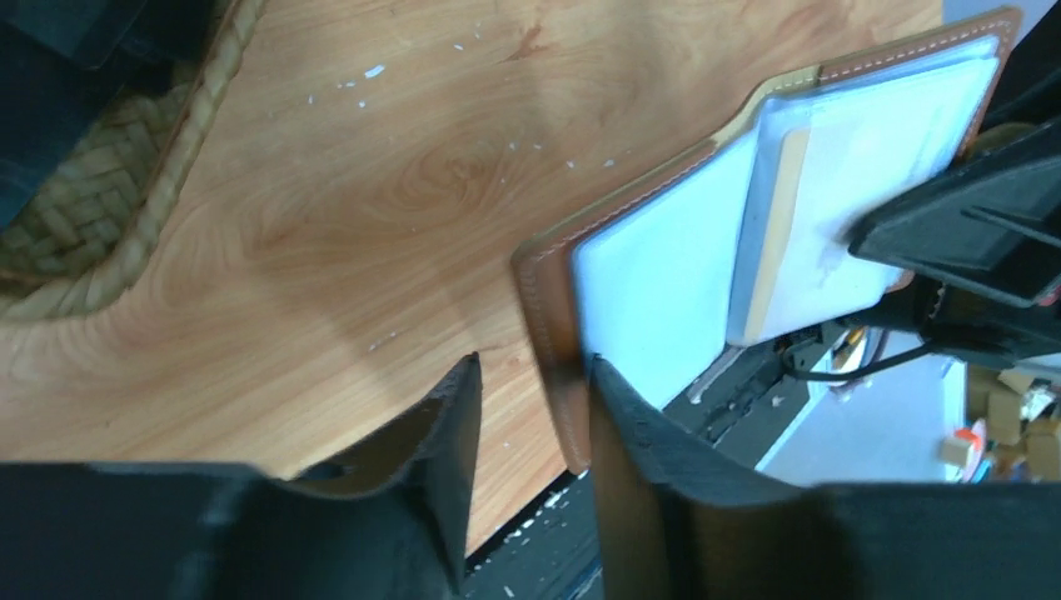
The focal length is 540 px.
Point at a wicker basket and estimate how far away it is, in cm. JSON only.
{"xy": [79, 240], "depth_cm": 15.2}
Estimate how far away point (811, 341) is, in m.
0.42
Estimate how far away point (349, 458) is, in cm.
8.1
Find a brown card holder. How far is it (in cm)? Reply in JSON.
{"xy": [543, 253], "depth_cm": 12.2}
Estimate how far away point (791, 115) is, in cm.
13.8
